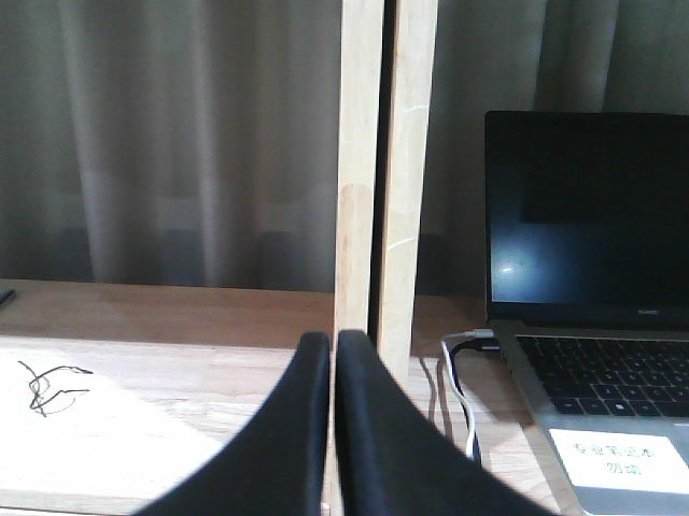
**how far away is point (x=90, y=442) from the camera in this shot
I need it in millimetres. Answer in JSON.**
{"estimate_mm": 360}

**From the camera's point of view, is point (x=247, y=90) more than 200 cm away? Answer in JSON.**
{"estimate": false}

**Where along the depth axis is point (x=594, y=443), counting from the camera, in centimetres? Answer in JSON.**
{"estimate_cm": 36.0}

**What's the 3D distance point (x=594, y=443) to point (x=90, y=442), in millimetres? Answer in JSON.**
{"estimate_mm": 340}

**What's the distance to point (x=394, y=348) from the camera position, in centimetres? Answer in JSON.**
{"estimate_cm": 29.0}

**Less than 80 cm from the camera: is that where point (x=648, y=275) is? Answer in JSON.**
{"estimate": true}

